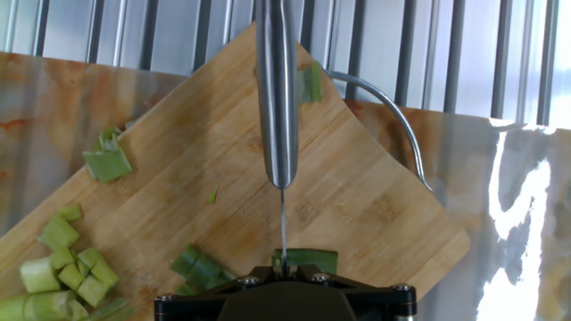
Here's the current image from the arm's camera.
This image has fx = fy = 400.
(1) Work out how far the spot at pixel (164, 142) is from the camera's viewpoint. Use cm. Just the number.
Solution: 29.2
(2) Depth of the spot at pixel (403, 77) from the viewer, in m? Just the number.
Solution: 0.325
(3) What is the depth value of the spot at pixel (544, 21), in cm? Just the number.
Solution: 33.5
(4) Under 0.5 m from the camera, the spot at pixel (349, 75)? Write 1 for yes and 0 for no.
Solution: 1
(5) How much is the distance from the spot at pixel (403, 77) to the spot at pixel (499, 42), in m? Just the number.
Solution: 0.086
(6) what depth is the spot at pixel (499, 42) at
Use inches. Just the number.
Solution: 13.1
